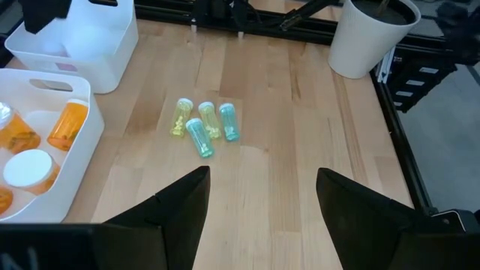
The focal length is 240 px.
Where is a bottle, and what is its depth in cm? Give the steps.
Position in the image: (205, 107)
Edge pixels: (204, 102), (215, 138)
Apparent size = √((215 − 204)² + (138 − 102)²) = 38 px
Physical size ≈ 6.3 cm
Depth = focal length × physical size / apparent size = 240 × 6.3 / 38 = 39.8 cm
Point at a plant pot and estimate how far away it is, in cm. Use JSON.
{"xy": [365, 37], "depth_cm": 44.2}
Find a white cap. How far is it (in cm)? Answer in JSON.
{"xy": [28, 167], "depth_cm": 27.2}
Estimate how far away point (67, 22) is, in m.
0.465
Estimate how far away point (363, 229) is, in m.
0.070
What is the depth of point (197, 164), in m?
0.374
